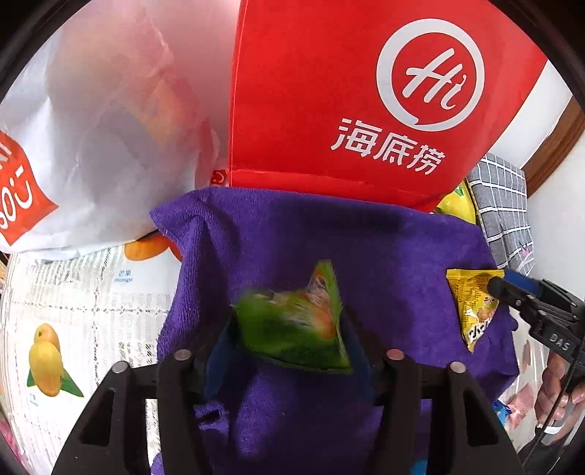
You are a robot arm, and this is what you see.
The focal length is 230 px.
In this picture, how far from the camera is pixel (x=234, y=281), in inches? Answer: 6.1
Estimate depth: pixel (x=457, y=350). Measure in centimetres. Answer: 16.5
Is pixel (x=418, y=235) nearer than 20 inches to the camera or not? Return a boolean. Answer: True
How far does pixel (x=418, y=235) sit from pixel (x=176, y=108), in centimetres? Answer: 23.7
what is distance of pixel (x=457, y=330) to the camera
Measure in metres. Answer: 0.176
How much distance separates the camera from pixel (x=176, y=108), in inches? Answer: 4.2
